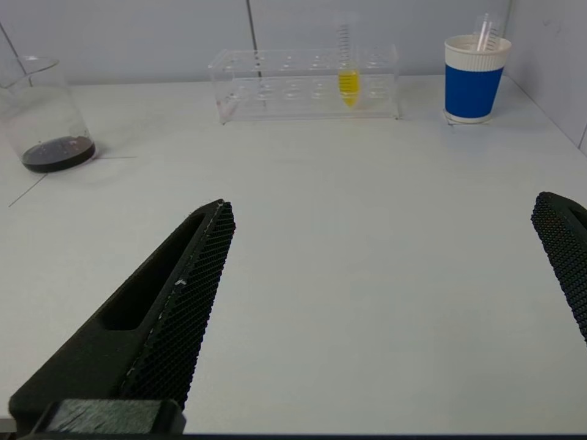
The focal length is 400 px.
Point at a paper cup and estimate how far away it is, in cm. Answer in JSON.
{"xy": [473, 68], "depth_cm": 45.3}
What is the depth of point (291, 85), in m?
0.620
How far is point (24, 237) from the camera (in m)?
0.343
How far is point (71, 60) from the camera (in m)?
0.659
